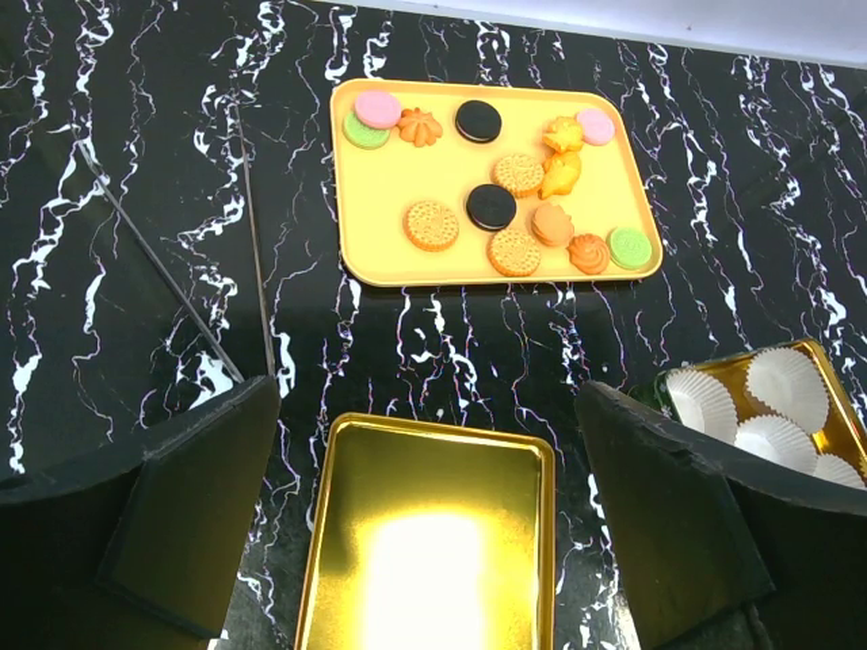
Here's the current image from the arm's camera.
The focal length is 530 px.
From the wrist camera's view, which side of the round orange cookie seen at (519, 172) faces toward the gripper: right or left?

Left

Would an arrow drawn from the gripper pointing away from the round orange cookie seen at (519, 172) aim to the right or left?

Left

